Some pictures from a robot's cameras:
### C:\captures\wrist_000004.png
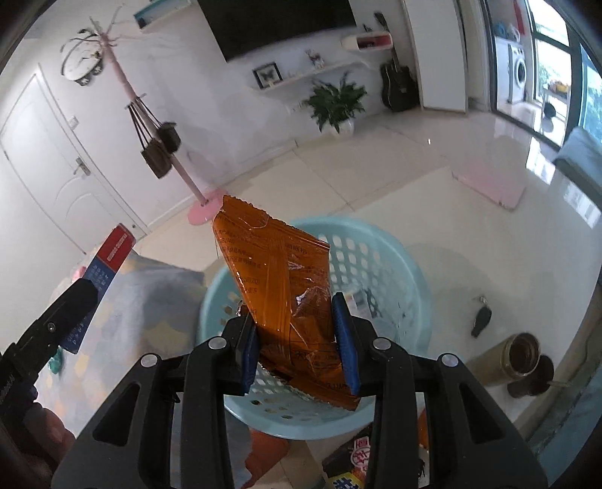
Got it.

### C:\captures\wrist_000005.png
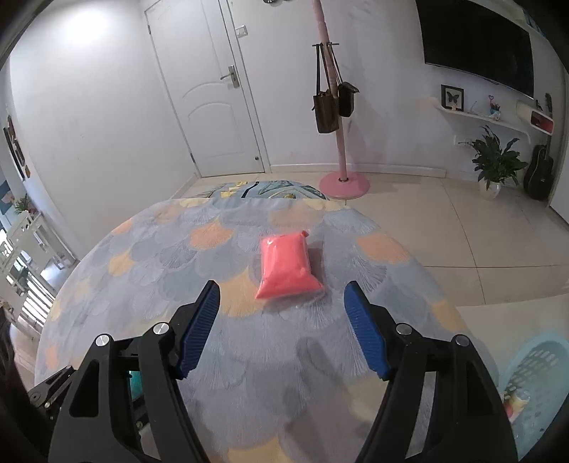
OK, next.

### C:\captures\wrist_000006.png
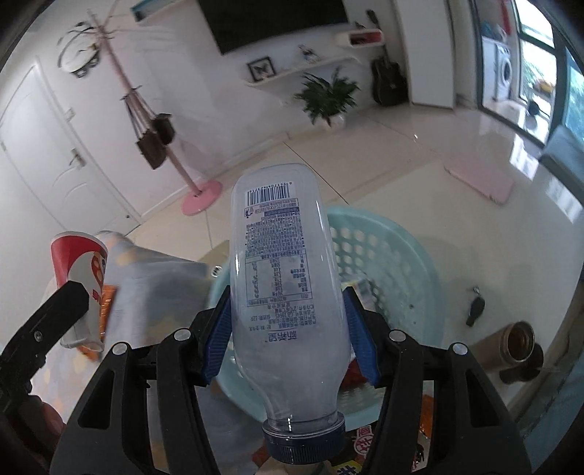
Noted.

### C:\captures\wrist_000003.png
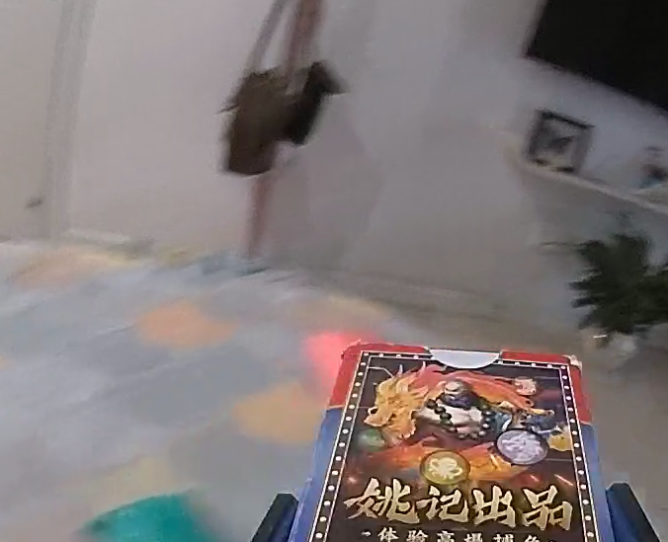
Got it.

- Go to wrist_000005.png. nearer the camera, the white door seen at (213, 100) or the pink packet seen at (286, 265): pink packet
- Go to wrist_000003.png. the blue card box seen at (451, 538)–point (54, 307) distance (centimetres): 33.3
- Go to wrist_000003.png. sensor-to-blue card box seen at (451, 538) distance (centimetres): 8.9
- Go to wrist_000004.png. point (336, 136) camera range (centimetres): 167.1
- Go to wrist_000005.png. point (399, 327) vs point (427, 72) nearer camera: point (399, 327)
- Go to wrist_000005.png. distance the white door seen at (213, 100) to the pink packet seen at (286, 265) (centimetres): 192.4
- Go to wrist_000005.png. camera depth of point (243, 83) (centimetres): 140.9
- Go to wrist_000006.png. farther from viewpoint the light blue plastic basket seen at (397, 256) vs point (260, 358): light blue plastic basket seen at (397, 256)
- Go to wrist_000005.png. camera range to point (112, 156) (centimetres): 133.7
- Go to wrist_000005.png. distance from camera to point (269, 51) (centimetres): 117.3
